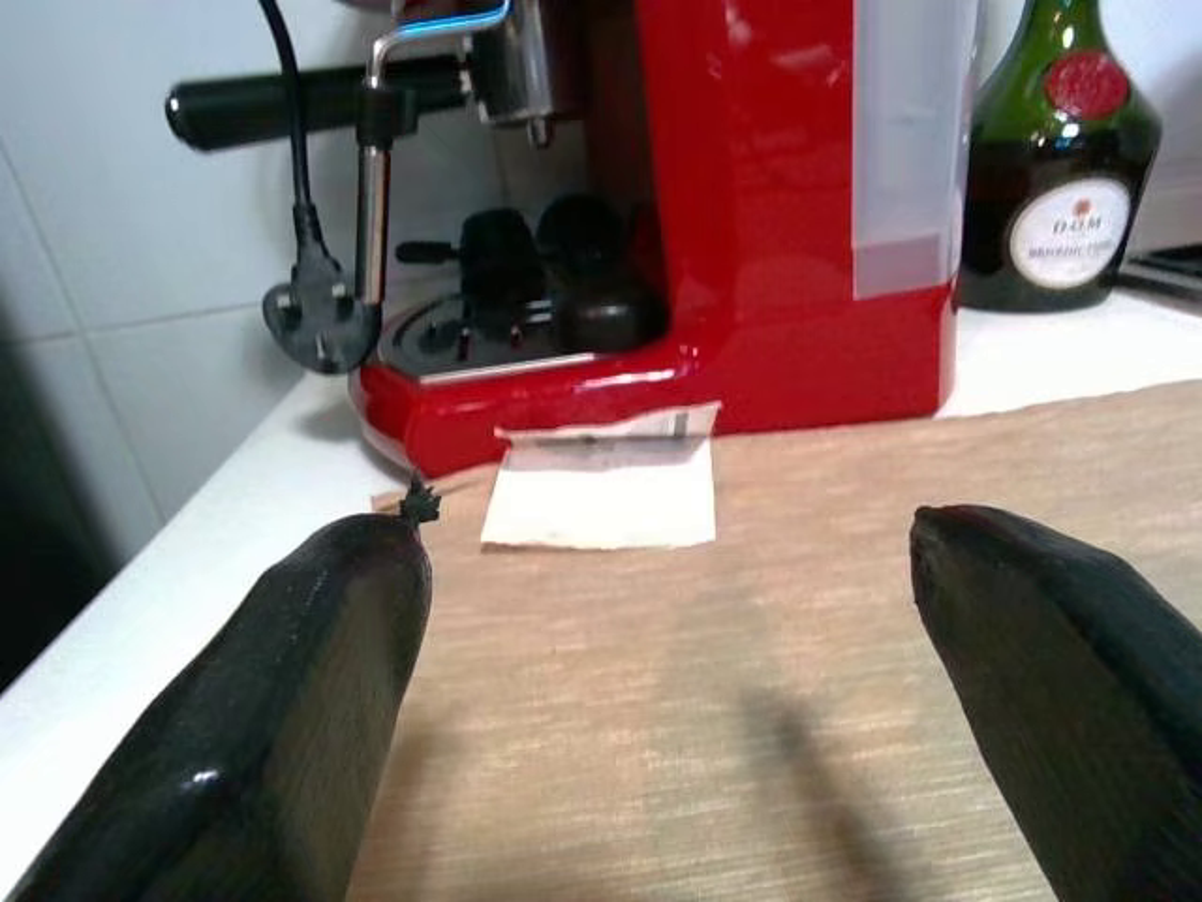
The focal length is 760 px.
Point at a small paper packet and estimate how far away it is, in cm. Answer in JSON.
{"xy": [603, 500], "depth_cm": 26.3}
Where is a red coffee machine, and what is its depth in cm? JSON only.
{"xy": [752, 207], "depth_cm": 26.9}
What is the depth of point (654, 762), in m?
0.16
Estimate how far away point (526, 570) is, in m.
0.24
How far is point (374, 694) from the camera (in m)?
0.08
